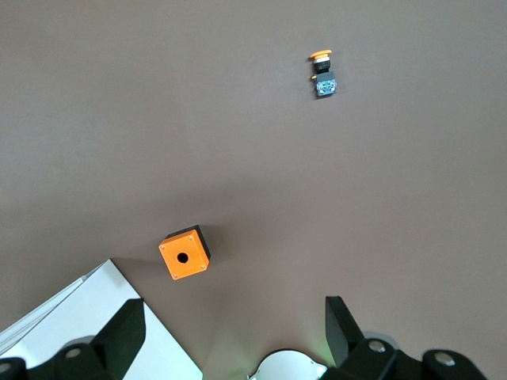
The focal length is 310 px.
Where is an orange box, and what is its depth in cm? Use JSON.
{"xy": [184, 249], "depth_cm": 58.8}
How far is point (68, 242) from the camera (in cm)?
65.3
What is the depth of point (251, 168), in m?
0.615
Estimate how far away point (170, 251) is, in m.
0.589
